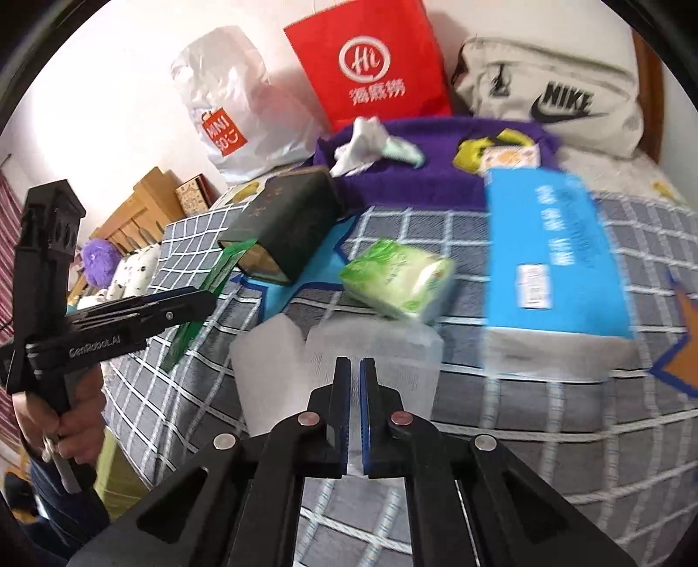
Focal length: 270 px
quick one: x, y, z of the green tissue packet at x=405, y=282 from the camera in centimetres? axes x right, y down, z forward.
[3.5, -1.0, 18.1]
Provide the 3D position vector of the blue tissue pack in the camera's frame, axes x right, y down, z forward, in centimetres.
[9.4, 0.5, 10.0]
